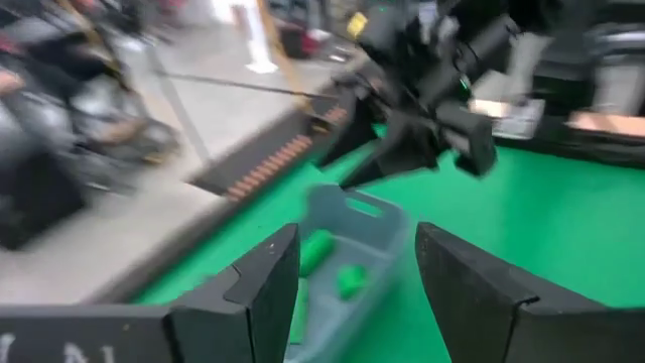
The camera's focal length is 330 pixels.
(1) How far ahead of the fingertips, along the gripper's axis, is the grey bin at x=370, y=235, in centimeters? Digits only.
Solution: 26.6
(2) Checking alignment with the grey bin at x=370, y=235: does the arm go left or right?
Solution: right
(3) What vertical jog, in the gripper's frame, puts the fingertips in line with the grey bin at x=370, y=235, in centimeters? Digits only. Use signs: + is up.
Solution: -14.4
